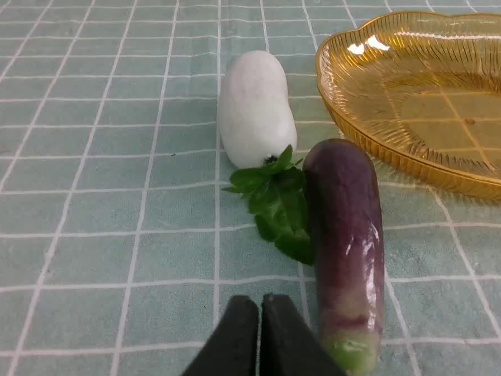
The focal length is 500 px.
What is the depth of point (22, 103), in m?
0.408
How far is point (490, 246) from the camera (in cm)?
29.2
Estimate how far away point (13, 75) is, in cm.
44.1
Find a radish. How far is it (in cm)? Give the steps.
Location: (256, 120)
Edge pixels: (217, 116), (287, 102)
Size in pixels = sqrt((287 - 217)^2 + (116 - 102)^2) = 71 px
Real size ≈ 4.4 cm
Depth = focal length * real size / size in pixels = 500 * 4.4 / 71 = 31.0 cm
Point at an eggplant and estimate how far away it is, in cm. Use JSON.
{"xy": [340, 175], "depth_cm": 26.8}
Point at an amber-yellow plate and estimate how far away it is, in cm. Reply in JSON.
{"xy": [464, 94], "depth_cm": 41.8}
